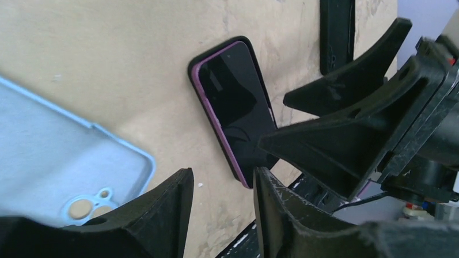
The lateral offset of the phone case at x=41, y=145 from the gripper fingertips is 12.0 cm left.
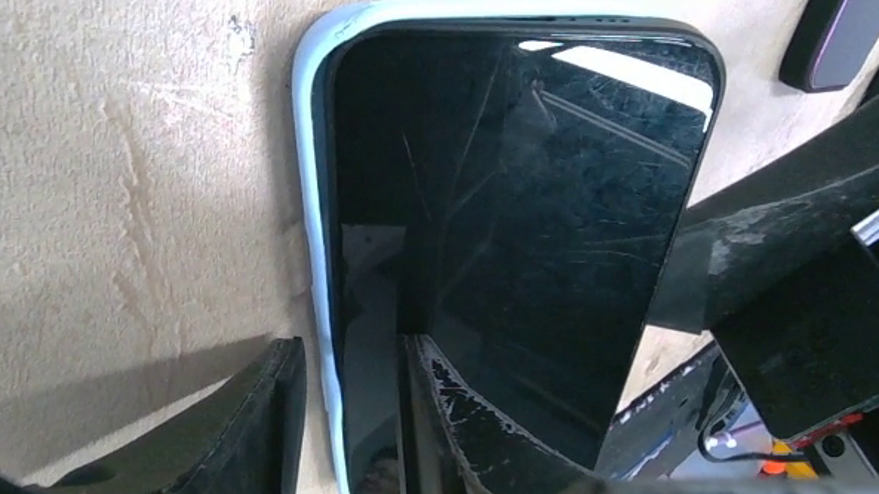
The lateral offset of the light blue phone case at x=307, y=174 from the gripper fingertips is 0.8 cm left.
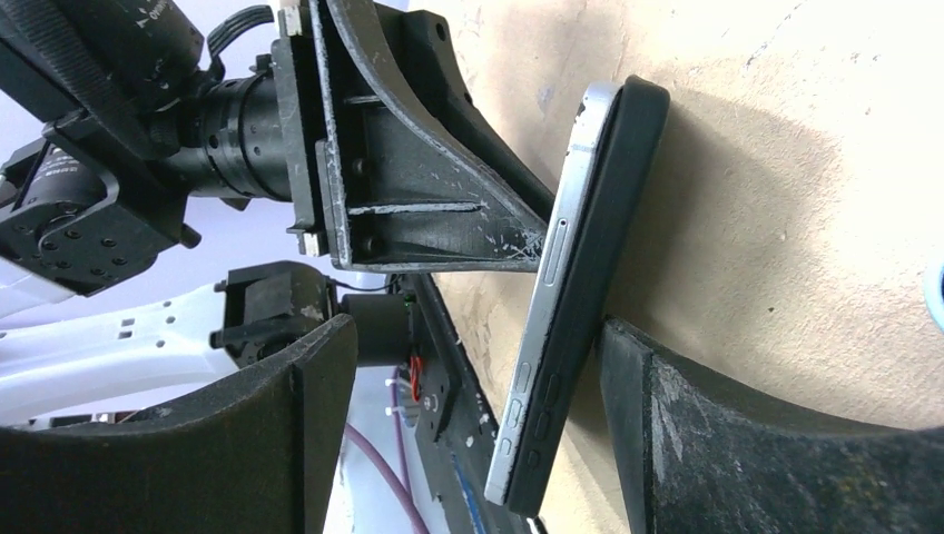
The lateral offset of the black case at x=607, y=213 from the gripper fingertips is 3.5 cm right.
